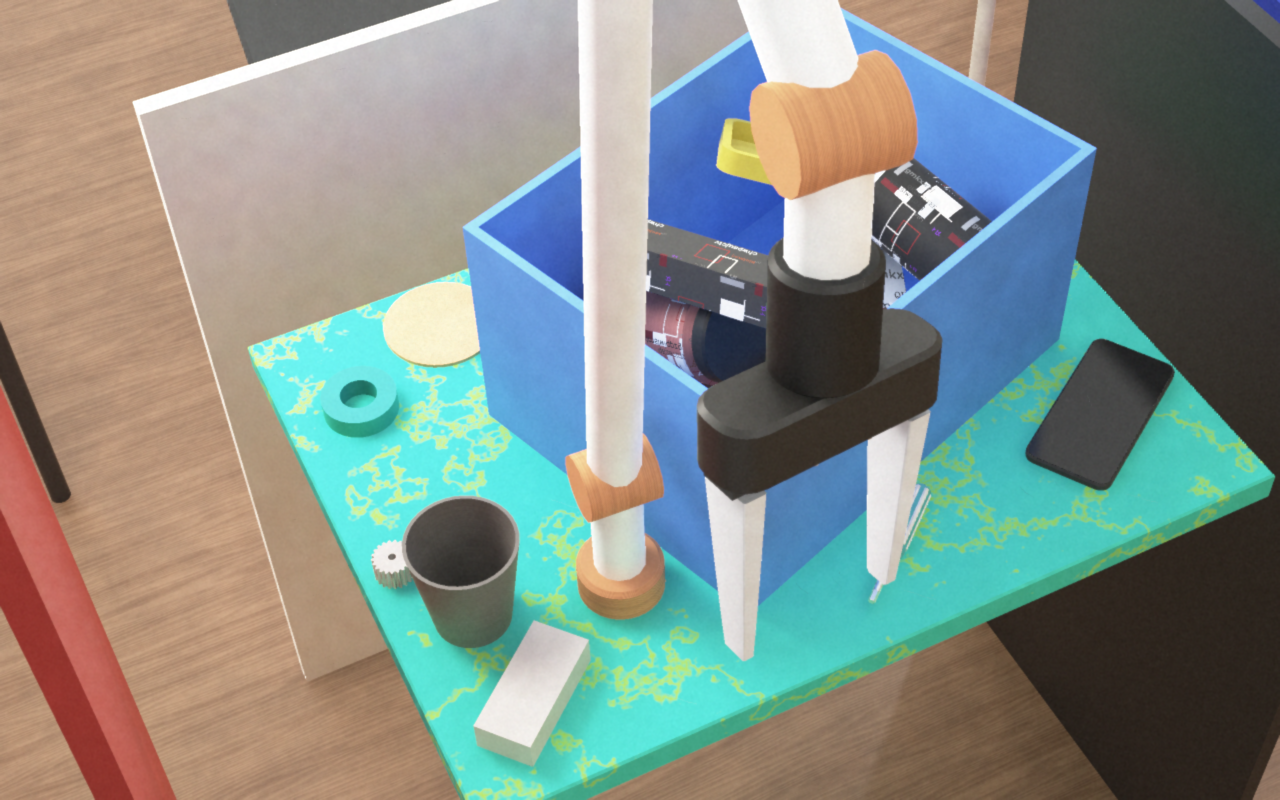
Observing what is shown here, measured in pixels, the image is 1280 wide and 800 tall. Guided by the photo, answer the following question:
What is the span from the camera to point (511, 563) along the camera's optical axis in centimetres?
140.9

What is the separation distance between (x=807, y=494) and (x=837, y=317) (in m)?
0.576

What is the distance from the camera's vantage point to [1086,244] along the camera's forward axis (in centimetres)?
192.2

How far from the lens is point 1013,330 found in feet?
5.177

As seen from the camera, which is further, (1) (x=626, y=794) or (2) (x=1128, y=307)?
(1) (x=626, y=794)

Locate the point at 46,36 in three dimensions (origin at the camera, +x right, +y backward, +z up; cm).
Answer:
(-104.4, -336.7, 64.0)

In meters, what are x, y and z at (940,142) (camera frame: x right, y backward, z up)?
(0.255, -1.621, 0.218)

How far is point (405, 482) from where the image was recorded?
158.5 cm

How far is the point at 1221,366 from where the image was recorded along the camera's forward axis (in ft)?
5.829

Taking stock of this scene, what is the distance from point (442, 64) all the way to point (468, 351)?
1.143ft

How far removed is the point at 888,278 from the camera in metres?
1.595

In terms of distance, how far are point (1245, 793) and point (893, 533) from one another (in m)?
1.175

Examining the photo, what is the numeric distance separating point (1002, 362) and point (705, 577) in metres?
0.318

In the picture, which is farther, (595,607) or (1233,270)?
(1233,270)

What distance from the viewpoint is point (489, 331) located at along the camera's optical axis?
1.536 meters

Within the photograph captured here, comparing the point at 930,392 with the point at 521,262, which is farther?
the point at 521,262

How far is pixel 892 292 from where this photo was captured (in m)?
1.590
